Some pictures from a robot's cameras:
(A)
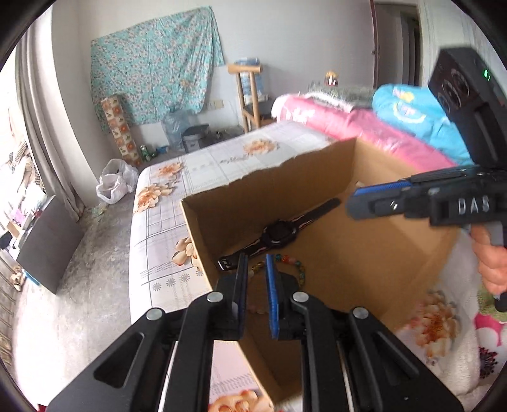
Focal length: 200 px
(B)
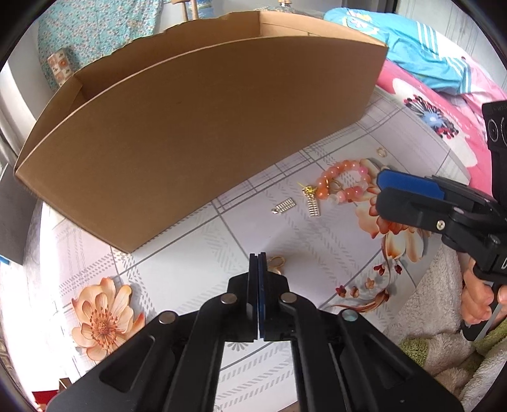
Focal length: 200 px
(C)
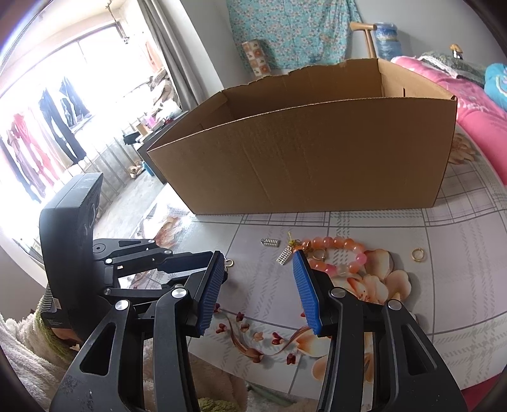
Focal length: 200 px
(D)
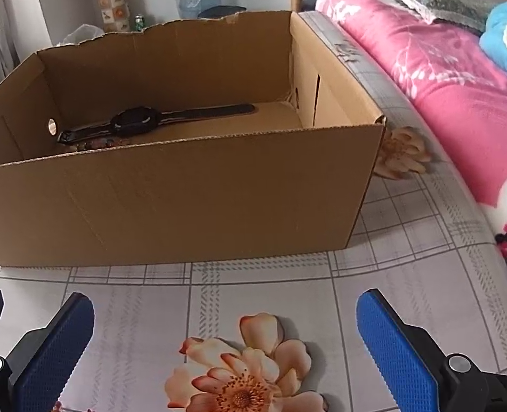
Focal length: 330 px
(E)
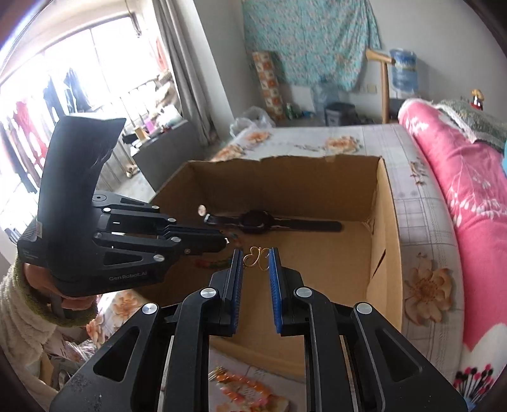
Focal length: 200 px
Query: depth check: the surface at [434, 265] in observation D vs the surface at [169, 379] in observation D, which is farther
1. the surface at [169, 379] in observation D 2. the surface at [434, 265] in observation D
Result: 2
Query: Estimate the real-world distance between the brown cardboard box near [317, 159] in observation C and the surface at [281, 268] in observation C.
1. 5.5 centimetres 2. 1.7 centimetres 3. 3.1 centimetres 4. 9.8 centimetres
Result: 4
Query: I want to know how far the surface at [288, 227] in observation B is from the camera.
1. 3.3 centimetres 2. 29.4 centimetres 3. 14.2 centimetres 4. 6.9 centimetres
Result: 3
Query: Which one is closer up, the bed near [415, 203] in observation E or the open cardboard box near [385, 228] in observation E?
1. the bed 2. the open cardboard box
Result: 2
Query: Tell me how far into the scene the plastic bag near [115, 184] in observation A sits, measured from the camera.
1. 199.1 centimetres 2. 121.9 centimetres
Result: 2
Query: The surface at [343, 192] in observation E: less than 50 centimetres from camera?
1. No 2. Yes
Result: 2
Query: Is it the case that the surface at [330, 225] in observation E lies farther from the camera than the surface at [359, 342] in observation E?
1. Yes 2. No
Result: 1
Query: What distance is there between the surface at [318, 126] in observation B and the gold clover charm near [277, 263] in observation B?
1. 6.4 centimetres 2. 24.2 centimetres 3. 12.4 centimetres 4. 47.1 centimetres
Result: 3
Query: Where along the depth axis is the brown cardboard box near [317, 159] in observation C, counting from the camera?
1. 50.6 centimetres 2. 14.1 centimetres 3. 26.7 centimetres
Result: 2
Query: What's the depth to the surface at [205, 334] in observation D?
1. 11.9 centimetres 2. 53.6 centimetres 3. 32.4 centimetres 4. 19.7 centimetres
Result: 4
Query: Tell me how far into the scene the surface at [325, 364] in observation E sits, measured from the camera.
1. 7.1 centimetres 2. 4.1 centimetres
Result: 2
